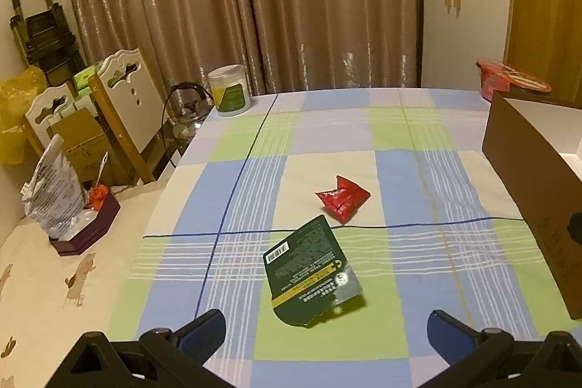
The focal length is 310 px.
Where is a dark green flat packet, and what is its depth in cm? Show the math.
Position in the image: (313, 271)
Edge pixels: (270, 296), (343, 252)
Size in pixels = sqrt((343 - 270)^2 + (296 - 252)^2) = 85 px
Real size: about 9.0 cm
Distance = focal length * real size / size in pixels = 310 * 9.0 / 85 = 32.8 cm
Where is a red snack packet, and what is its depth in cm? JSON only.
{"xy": [342, 199], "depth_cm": 38.7}
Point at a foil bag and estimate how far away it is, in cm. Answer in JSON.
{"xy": [71, 218], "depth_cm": 77.6}
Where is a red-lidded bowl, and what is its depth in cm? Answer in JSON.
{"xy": [512, 78], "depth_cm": 51.0}
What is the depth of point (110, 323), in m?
0.302
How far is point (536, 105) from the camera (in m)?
0.403
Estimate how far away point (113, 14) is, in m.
1.043
